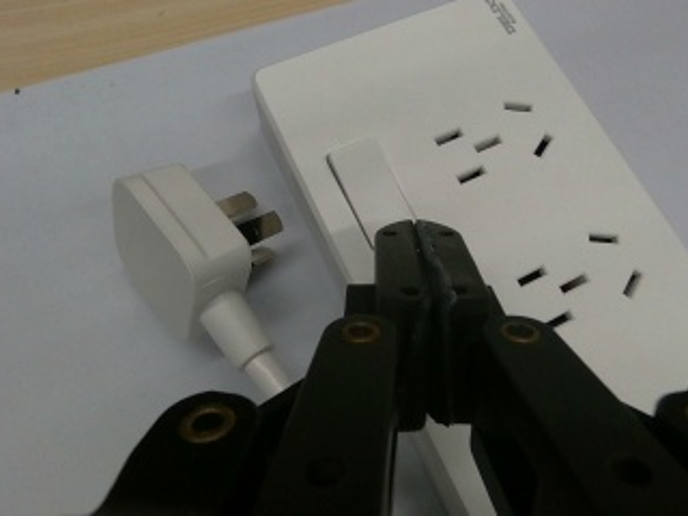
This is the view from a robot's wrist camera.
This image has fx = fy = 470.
Query: What's the depth of the spot at pixel (295, 291) in this frame?
Result: The range from the camera to the spot at pixel (295, 291) is 13.9 cm.
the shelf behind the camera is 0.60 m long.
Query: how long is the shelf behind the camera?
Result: the shelf is 0.60 m long.
Query: depth check: the spot at pixel (241, 72) vs the white power strip near (527, 203), which is farther
Result: Ranking the spot at pixel (241, 72) and the white power strip near (527, 203) by depth, the farther comes out as the spot at pixel (241, 72).
Query: camera to the spot at pixel (502, 207) distance pls
Result: The picture puts the spot at pixel (502, 207) at a depth of 12.0 cm.
Query: The spot at pixel (405, 469) is how far from the camera?
Result: The spot at pixel (405, 469) has a depth from the camera of 12.3 cm.
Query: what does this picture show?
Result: a black gripper is in front of a white power strip, with a white plug lying next to it on a pale surface.
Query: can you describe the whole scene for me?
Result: a white power strip with several slotted sockets and a switch lies on a pale surface, with an unplugged white plug and its cable to the left. a black gripper reaches in from the bottom, and there's a bit of light wood at the top left.
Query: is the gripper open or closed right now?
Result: it's closed
